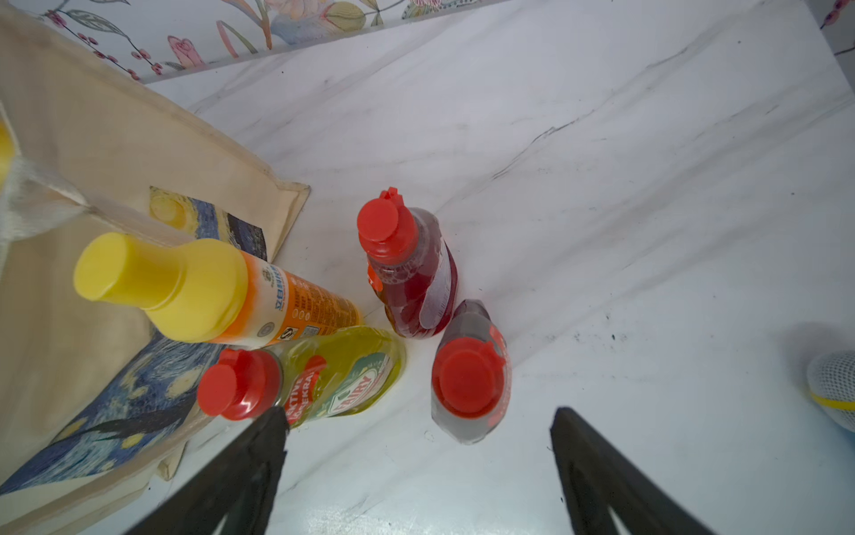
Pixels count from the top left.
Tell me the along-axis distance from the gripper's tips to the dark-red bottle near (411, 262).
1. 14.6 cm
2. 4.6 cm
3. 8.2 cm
3
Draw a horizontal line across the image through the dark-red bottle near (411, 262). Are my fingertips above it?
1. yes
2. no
2
